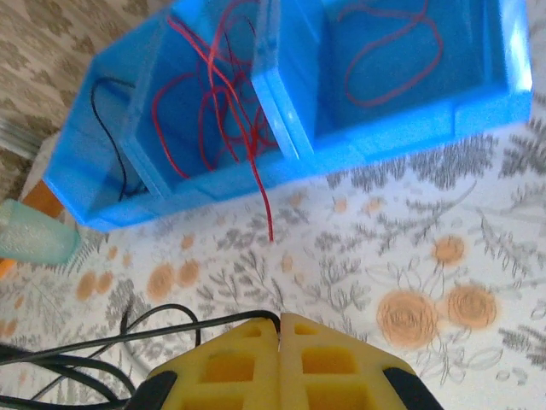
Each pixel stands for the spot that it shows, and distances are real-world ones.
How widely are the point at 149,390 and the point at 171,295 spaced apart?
1.036 ft

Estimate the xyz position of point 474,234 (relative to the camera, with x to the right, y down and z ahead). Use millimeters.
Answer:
(136, 20, 226)

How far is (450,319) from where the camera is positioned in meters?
0.213

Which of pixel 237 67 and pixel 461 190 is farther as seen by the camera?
pixel 237 67

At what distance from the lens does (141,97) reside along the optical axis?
1.069ft

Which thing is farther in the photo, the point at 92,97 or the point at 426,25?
the point at 92,97

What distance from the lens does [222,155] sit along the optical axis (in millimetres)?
395

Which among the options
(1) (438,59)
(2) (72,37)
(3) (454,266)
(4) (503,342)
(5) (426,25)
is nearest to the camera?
(4) (503,342)

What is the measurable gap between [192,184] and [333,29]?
0.808ft

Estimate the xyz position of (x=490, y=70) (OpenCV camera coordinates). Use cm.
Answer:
(13.6, -8.5, 20.8)

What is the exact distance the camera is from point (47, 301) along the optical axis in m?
0.478

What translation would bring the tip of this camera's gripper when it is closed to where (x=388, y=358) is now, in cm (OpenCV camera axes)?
(2.2, -0.5, -2.7)

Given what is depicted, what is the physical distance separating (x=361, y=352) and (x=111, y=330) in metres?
0.390

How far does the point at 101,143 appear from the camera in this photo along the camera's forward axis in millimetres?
443

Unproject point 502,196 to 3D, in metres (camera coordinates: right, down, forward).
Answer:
(0.156, -0.005, 0.227)

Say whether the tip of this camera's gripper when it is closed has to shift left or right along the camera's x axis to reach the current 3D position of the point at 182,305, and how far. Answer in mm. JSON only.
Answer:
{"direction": "left", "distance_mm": 95}

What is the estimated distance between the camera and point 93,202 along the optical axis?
416mm

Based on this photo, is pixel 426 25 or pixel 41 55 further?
pixel 41 55

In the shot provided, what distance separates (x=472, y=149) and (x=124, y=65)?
0.446 metres

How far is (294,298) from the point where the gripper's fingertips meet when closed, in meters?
0.189

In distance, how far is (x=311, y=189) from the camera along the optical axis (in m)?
0.314

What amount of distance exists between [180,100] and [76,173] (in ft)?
0.535

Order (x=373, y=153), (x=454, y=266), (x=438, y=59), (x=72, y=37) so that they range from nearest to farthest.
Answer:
(x=454, y=266), (x=373, y=153), (x=438, y=59), (x=72, y=37)

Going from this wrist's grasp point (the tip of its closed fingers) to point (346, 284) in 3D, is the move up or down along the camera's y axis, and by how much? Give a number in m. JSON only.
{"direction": "down", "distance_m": 0.026}

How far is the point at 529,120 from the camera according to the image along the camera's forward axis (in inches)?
9.37

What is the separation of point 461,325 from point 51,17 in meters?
0.701

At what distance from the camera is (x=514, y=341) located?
7.58 inches
